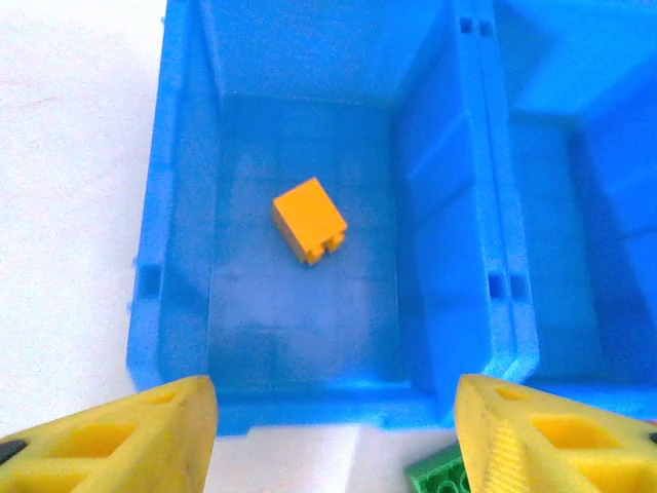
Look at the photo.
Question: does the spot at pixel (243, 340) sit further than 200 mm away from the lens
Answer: yes

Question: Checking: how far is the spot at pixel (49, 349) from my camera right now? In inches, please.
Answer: about 9.5 in

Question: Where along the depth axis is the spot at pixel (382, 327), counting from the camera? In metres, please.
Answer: about 0.271 m

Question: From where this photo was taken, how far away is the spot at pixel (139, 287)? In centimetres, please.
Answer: about 15.2 cm

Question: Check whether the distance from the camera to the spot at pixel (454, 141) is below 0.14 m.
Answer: no

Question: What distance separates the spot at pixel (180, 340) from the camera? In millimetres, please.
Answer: about 185 mm

